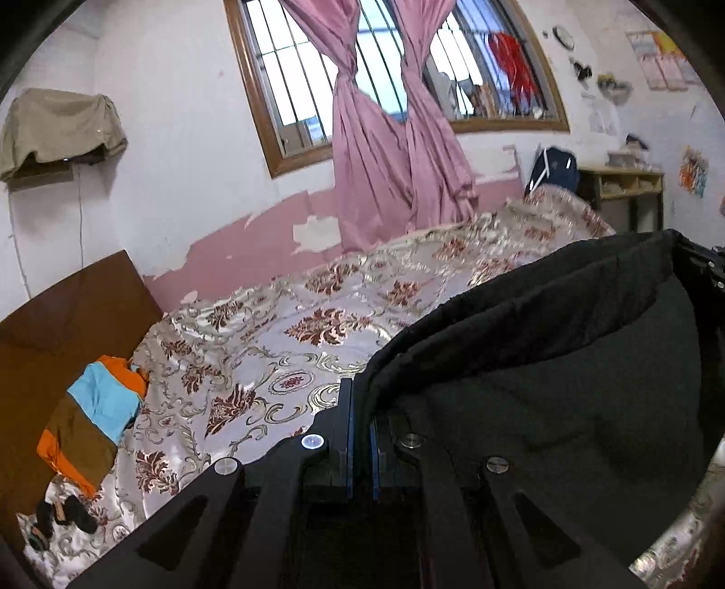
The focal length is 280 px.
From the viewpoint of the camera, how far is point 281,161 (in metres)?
1.08

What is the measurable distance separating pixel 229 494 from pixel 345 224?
1247 mm

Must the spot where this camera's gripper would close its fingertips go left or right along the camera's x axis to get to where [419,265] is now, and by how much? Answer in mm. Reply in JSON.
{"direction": "right", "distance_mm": 210}

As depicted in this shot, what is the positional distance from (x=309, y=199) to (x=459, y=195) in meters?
0.69

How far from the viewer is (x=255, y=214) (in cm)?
116.7

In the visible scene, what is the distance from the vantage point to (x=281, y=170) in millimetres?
1096

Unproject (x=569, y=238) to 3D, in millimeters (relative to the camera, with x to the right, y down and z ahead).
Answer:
(833, -303, 837)

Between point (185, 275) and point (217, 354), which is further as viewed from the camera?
point (185, 275)

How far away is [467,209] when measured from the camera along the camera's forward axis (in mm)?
1182

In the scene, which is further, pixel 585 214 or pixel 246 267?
pixel 246 267

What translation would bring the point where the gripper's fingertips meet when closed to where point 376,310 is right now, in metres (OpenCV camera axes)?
(0.045, -0.047, 0.535)

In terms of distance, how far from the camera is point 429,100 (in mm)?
978

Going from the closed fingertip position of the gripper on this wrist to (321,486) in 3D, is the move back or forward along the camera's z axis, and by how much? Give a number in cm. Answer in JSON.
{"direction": "back", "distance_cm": 6.7}

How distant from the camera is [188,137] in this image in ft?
3.09

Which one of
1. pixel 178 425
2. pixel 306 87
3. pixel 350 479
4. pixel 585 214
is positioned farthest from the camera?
pixel 306 87

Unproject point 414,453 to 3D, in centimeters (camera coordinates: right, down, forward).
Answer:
(1.6, 3.9, 7.2)

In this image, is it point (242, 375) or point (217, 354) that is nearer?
point (242, 375)

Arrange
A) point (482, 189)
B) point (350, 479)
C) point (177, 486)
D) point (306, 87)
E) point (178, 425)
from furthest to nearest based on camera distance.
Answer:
point (482, 189)
point (306, 87)
point (178, 425)
point (177, 486)
point (350, 479)

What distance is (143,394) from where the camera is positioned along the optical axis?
0.66 metres

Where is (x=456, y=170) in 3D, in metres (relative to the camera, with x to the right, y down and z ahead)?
(0.447, -0.661, 1.092)

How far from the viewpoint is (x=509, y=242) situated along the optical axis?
0.91 m

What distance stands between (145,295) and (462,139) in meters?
1.77

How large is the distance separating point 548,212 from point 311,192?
1061 millimetres

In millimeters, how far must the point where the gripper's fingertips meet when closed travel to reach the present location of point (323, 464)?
60

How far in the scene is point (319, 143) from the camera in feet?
3.58

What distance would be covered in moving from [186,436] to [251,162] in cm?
111.9

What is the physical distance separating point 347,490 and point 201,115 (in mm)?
1494
